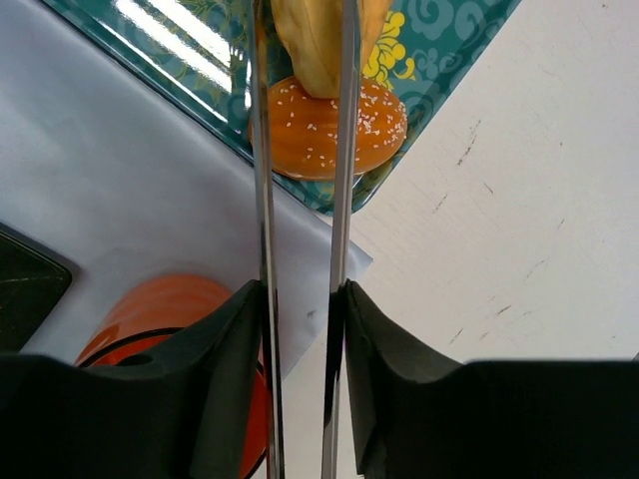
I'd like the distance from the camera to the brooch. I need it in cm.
Not in view

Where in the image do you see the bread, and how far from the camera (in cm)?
(x=318, y=40), 15.0 centimeters

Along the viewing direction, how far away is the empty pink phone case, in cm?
Not in view

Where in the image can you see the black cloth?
Not in view

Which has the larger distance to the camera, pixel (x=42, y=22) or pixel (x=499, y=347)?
Pixel (x=499, y=347)

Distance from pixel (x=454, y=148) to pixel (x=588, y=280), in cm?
17.7 centimeters

